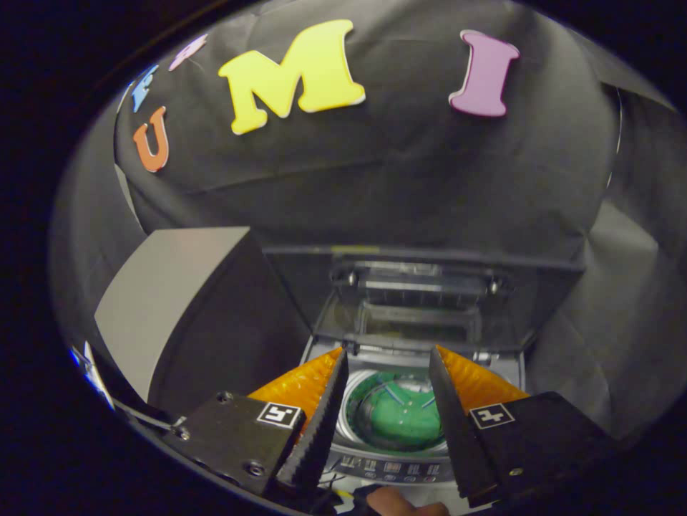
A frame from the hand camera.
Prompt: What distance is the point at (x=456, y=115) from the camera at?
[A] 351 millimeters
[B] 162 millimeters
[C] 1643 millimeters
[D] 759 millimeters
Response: A

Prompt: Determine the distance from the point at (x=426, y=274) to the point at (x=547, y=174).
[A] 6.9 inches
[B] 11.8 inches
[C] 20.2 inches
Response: C

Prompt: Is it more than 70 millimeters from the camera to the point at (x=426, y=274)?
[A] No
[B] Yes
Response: B

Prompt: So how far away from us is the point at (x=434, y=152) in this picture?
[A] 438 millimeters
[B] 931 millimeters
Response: A

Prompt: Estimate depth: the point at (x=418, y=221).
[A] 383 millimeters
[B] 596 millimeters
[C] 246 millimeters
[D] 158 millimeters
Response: B

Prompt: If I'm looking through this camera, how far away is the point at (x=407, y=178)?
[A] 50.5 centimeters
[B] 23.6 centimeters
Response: A

